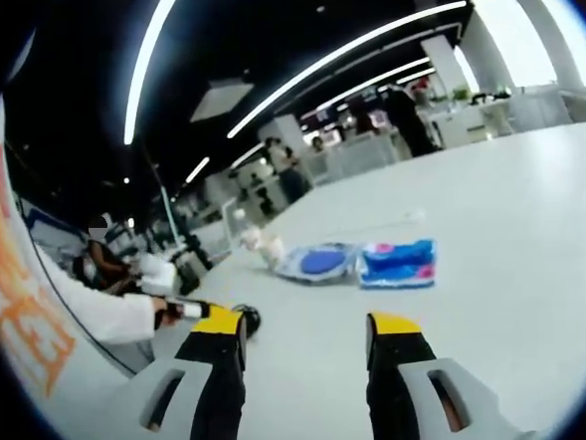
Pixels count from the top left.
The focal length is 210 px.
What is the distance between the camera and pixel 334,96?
4551 millimeters

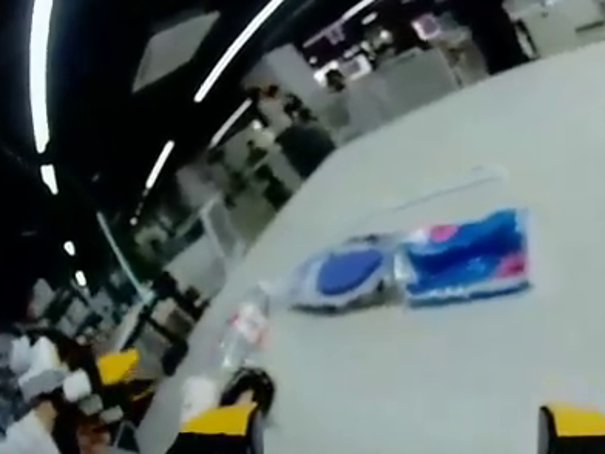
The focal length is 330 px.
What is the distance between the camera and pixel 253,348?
480 millimeters

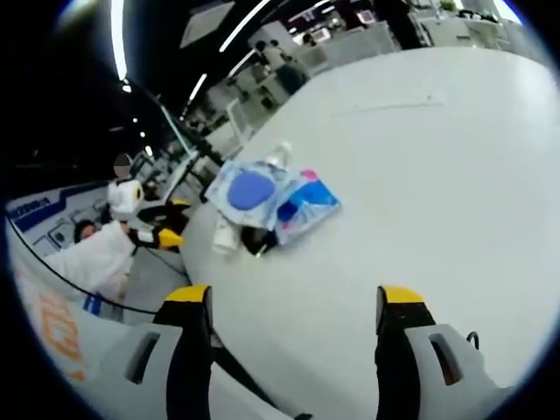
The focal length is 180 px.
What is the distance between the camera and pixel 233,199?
328 millimeters

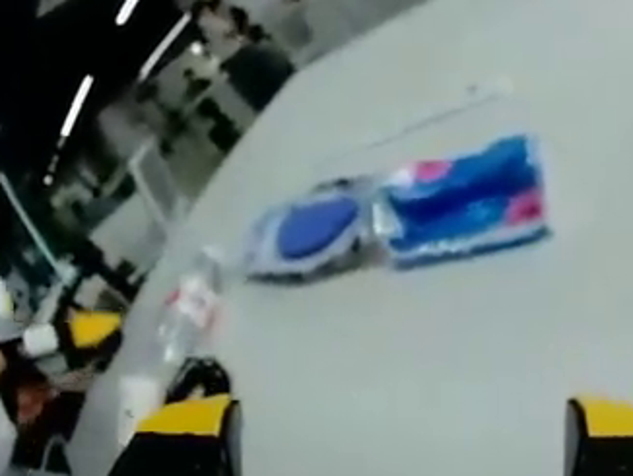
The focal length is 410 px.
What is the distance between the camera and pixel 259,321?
406 millimeters

